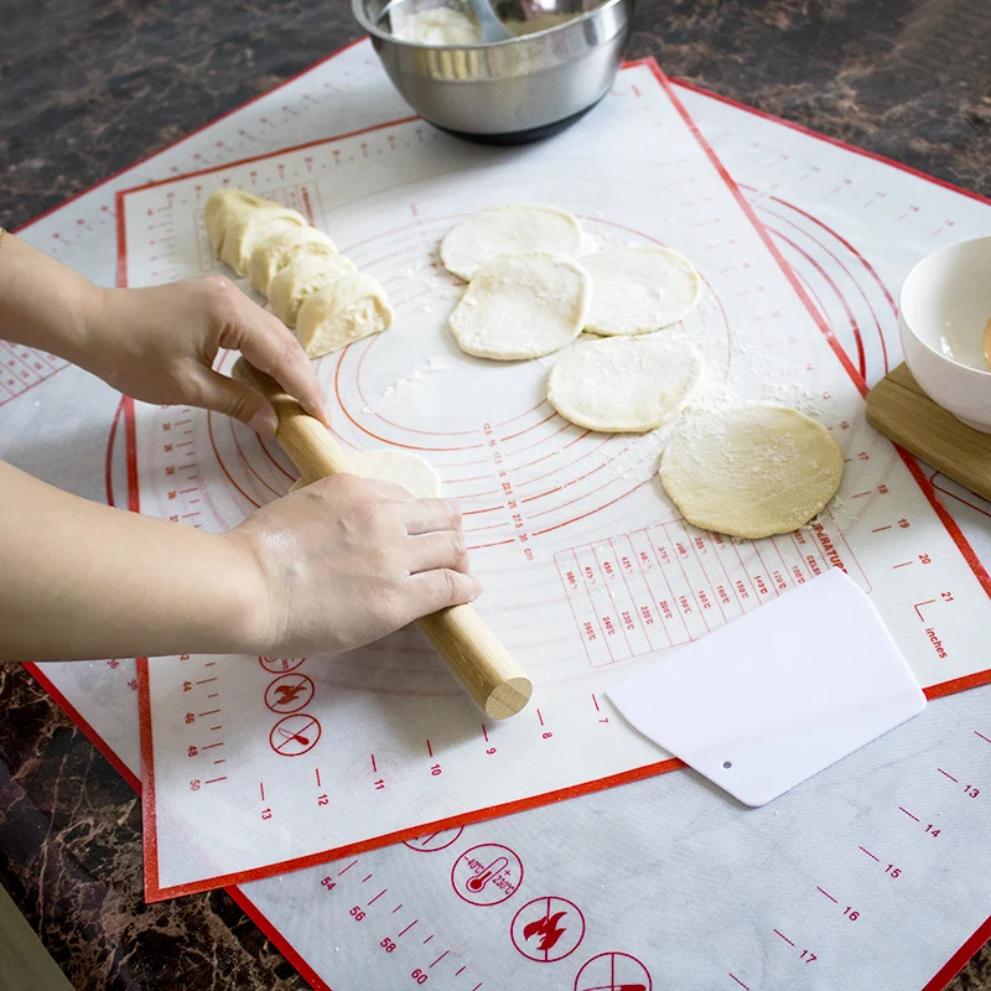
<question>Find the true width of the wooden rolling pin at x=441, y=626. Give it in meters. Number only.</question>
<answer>0.024</answer>
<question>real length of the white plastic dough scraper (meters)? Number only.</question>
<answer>0.122</answer>
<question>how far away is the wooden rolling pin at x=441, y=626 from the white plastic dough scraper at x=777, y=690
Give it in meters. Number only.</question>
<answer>0.157</answer>
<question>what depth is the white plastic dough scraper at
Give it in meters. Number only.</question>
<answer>0.647</answer>
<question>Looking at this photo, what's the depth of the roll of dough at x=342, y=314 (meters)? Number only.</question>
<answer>0.844</answer>
